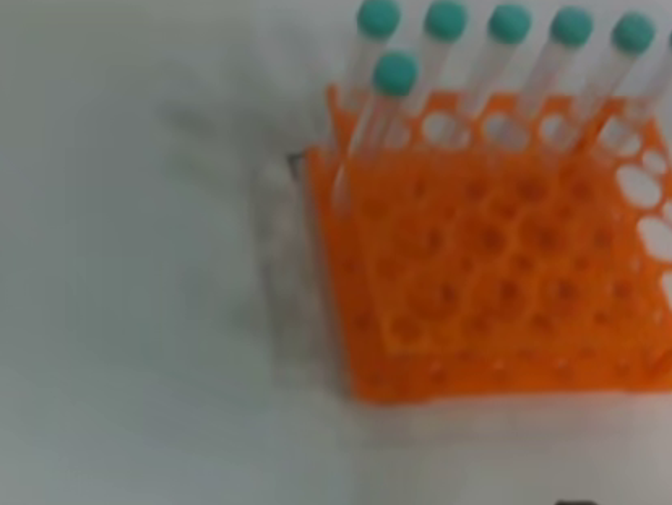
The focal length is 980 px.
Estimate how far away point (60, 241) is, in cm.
51.2
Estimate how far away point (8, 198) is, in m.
0.519
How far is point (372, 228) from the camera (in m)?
0.489
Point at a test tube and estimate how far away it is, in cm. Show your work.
Position in the image: (633, 30)
Opposite edges: (563, 151), (644, 16)
Apparent span = √((644 − 563)² + (151 − 16)²) = 157 px
Actual span ≈ 8.2 cm
Depth = focal length × actual span ÷ apparent span = 980 × 8.2 ÷ 157 = 51.2 cm
